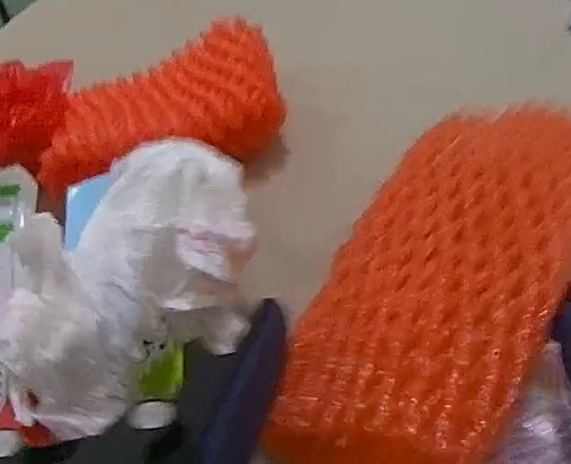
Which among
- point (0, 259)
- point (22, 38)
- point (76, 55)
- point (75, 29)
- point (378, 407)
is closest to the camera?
point (378, 407)

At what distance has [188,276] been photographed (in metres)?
0.136

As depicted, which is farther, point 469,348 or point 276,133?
point 276,133

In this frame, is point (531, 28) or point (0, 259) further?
point (531, 28)

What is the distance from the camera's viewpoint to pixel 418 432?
3.86 inches

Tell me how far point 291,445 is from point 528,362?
5.4cm

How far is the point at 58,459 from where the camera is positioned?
79 mm

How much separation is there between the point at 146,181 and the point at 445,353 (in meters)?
0.086

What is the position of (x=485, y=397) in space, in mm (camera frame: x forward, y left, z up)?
(99, -37, -34)

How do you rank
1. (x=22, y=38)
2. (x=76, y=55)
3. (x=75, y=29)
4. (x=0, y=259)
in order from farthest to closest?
(x=22, y=38), (x=75, y=29), (x=76, y=55), (x=0, y=259)

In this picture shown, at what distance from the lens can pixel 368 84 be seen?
0.246 meters

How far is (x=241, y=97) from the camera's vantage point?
0.215m

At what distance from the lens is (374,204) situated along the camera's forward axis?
0.150 m

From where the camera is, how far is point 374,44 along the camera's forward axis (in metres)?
0.268

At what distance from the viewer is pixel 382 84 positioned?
24.3 cm

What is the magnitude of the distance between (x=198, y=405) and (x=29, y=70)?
9.02 inches

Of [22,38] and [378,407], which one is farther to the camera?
[22,38]

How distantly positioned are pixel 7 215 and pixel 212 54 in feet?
0.382

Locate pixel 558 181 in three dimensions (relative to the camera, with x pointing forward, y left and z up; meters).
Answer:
(0.130, -0.071, 0.012)

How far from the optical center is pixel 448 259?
12.4cm

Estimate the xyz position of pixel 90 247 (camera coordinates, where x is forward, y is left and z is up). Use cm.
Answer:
(13.4, 5.0, -0.5)

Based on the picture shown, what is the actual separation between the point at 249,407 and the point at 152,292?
0.162 feet

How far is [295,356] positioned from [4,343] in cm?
7.3
